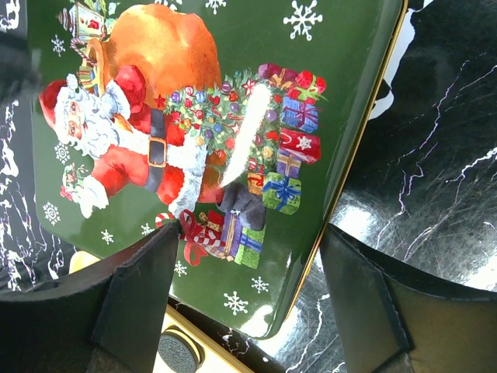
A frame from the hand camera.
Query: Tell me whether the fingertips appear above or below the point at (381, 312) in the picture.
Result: Above
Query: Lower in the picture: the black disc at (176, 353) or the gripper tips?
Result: The black disc at (176, 353)
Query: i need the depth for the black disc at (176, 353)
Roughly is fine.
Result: 11 inches
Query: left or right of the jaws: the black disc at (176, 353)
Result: Left
